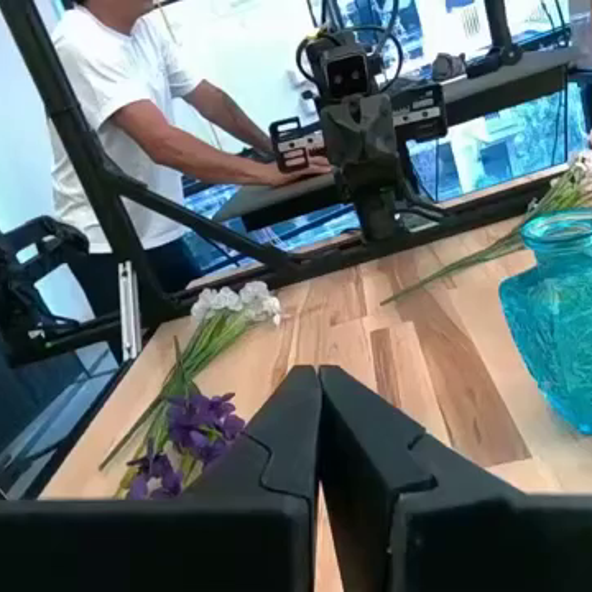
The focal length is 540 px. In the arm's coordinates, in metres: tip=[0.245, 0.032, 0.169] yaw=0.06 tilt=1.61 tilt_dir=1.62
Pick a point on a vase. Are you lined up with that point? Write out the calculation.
Vase: pixel (584, 305)
Going straight down, the gripper lands: below the picture
Gap right in the picture ≈ 0.133 m
Gap up in the picture ≈ 0.169 m
Picture right, in the arm's axes = (cos(yaw), sin(yaw)) = (cos(0.06), sin(0.06)) = (0.998, 0.060)
Picture up, in the arm's axes = (-sin(yaw), cos(yaw)) = (-0.060, 0.998)
Move = gap right × picture right + gap up × picture up = 0.133 × (0.998, 0.060) + 0.169 × (-0.060, 0.998) = (0.123, 0.177) m
Goal = tip + move = (0.245, 0.032) + (0.123, 0.177) = (0.368, 0.209) m
Distance to move = √(0.123² + 0.177²) = 0.216 m
Lined up (within 0.02 m)? 0.216 ≥ 0.02, so no
